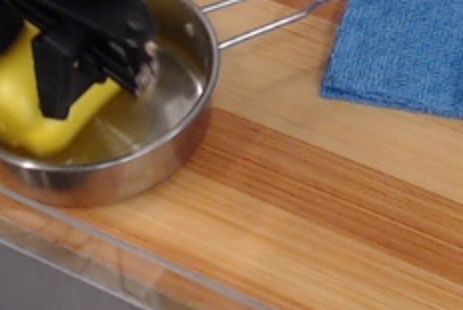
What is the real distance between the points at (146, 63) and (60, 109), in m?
0.040
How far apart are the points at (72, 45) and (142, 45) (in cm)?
2.7
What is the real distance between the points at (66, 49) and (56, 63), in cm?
0.7
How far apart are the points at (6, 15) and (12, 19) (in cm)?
0.5
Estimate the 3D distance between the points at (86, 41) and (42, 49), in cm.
1.4
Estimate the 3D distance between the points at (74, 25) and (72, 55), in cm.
0.9
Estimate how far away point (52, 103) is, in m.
0.397
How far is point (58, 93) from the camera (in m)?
0.388
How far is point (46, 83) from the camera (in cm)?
38.9
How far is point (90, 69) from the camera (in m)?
0.384
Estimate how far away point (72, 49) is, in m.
0.371
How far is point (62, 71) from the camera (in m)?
0.375
